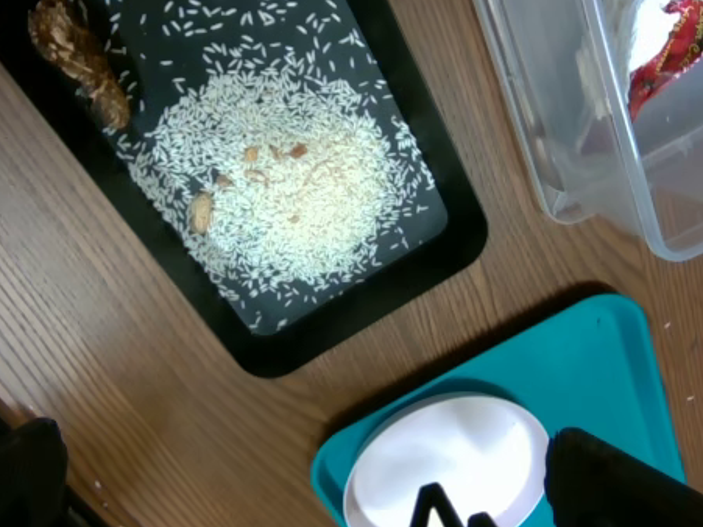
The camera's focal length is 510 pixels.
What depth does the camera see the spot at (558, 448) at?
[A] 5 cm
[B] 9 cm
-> B
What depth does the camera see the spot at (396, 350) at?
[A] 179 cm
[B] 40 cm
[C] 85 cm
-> B
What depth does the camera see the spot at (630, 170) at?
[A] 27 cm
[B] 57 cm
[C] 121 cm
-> A
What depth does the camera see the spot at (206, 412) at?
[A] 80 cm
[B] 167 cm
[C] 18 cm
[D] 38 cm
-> D
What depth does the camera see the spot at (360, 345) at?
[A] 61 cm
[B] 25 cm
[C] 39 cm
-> C
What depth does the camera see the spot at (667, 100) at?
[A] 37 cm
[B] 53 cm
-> A
